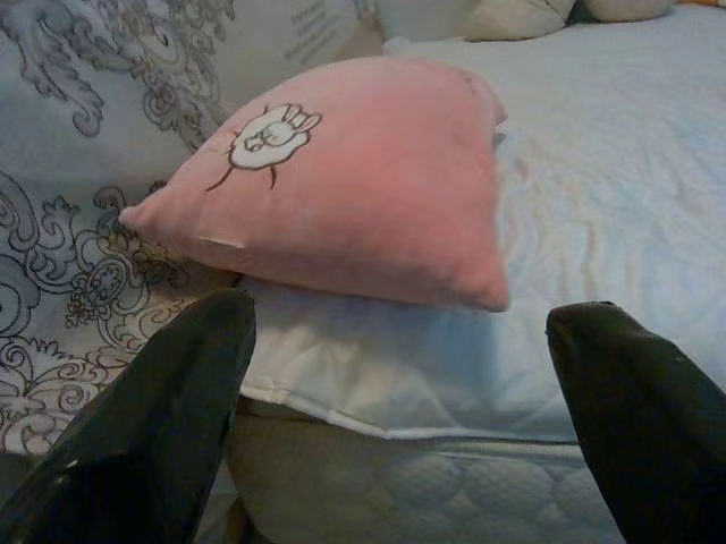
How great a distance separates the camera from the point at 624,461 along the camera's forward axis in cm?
7.3

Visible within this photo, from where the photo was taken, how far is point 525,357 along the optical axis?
13.37 inches

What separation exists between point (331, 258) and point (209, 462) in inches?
9.08

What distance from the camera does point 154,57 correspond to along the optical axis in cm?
43.4

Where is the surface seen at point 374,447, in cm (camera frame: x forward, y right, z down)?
(36.0, 0.7, 13.5)

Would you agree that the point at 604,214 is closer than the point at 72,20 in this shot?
No

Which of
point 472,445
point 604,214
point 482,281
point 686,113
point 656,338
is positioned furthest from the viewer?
point 686,113

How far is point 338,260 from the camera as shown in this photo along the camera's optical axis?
30.0cm

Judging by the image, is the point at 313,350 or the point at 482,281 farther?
the point at 313,350

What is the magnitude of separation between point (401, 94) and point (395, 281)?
0.17 m

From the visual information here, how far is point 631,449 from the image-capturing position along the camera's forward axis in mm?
71

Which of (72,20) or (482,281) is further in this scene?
(72,20)

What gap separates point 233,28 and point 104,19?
22.4 centimetres

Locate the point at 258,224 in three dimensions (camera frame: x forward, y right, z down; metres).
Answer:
(0.308, -0.072, -0.032)

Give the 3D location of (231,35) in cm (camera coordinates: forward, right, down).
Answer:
(57.5, -16.8, -29.9)

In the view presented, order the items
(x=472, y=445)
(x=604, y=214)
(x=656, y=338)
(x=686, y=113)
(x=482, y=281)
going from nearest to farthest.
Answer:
(x=656, y=338)
(x=482, y=281)
(x=472, y=445)
(x=604, y=214)
(x=686, y=113)

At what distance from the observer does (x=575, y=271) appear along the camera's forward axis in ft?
1.24

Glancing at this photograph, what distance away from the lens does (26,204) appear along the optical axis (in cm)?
30.4

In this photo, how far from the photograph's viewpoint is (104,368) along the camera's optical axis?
0.29 metres

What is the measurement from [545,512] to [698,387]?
37.1 centimetres

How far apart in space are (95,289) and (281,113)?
188mm

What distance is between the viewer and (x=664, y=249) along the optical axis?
1.262ft

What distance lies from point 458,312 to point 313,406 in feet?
0.43
